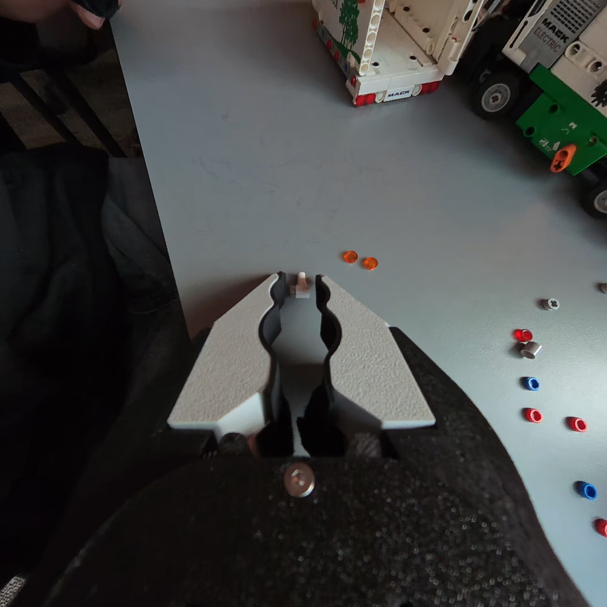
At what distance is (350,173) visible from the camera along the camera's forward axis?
0.596 ft

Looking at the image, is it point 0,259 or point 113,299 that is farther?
point 113,299

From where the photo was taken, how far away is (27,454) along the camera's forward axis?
0.17 meters

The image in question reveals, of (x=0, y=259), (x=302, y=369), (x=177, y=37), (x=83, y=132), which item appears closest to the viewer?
(x=302, y=369)

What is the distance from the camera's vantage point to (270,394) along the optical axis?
0.07 metres

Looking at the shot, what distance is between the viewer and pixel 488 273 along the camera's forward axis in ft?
0.55

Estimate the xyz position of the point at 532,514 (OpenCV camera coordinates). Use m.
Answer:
(0.043, 0.040, 0.048)

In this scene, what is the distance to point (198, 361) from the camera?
0.08 m

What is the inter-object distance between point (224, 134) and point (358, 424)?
0.20 meters

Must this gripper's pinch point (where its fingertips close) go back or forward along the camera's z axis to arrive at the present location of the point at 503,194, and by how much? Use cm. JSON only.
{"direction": "forward", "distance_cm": 3.5}

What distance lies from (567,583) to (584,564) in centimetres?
15.5

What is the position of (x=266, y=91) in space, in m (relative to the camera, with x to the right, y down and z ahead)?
(-0.028, -0.162, 0.195)

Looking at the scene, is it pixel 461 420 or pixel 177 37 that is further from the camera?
pixel 177 37

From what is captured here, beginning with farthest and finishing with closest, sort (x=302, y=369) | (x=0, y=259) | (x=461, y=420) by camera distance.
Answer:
(x=0, y=259) → (x=302, y=369) → (x=461, y=420)

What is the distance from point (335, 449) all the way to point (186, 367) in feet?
0.31

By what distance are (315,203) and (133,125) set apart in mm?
1265

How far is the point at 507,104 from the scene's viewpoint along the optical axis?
18.8 centimetres

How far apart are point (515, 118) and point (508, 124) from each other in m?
0.02

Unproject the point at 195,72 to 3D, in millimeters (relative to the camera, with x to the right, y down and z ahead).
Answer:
(-82, -177, 195)

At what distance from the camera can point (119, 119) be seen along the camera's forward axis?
1033 mm

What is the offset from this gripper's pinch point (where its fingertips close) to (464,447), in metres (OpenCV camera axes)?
(0.037, 0.048, -0.094)

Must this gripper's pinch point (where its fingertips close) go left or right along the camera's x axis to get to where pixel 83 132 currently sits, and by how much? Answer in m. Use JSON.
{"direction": "left", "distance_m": 0.854}

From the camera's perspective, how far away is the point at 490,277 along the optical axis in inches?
6.59

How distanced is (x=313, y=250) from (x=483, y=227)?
0.12 metres

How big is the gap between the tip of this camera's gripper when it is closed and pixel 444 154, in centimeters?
15.1

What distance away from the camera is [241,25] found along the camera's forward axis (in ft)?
0.69

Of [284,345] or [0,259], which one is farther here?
[0,259]
